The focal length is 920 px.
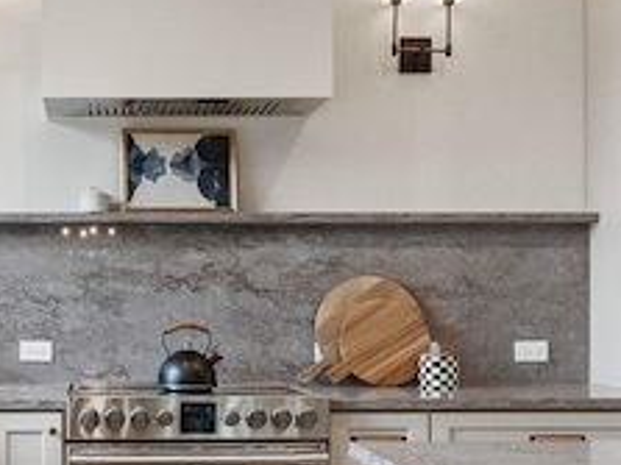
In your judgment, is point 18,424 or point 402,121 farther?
point 402,121

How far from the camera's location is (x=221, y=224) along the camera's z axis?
349 cm

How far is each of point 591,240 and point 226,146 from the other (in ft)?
4.69

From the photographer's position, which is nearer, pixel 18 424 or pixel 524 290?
pixel 18 424

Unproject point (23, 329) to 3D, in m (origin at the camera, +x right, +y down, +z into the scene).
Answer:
(-1.06, 0.36, 3.30)

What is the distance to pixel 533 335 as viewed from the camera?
148 inches

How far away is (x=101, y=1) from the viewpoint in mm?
3030

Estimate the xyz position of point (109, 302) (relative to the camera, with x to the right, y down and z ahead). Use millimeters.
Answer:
(-750, 257, 3389)

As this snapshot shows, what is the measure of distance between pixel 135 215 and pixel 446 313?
125 cm

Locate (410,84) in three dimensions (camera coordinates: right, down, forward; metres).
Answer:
(0.35, -0.55, 3.75)

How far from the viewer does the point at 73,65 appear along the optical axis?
300cm

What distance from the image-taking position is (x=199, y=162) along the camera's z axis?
3497mm

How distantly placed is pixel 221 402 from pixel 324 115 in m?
1.33

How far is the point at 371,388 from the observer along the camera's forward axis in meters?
3.42

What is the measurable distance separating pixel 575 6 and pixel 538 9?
13 centimetres

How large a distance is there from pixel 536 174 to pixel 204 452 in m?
1.79

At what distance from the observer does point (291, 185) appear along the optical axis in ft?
11.8

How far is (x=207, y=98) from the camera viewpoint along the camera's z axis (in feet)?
10.2

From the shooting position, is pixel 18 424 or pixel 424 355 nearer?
pixel 18 424

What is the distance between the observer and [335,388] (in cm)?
334

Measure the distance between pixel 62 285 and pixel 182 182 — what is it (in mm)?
592
